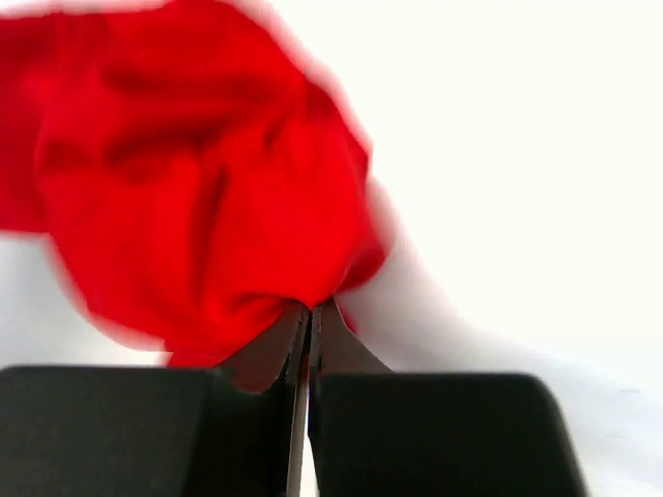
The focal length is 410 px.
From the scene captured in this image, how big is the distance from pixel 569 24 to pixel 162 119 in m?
0.26

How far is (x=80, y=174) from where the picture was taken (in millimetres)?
251

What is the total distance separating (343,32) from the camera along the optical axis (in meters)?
0.29

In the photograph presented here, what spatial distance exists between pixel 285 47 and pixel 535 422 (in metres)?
0.30

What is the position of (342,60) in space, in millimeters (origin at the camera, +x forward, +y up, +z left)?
(293, 141, -8)

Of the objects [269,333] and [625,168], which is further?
[625,168]

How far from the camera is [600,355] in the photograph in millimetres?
234

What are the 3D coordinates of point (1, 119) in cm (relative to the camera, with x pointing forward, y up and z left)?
(26.5, 8.9, 21.8)

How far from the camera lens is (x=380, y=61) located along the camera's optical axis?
28.4 centimetres

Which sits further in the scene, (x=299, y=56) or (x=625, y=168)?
(x=299, y=56)

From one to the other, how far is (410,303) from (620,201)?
13.7 cm

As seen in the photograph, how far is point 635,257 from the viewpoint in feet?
0.76

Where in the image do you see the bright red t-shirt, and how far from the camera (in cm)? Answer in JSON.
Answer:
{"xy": [197, 186], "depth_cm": 23.9}

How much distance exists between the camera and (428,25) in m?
0.27

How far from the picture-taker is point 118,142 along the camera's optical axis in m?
0.25

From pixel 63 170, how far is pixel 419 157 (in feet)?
0.75

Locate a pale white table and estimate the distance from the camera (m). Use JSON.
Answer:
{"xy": [518, 155], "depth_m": 0.253}

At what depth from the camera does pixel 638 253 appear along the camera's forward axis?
0.23 meters

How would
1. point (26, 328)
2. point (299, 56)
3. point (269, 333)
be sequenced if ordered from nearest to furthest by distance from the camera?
point (269, 333)
point (299, 56)
point (26, 328)
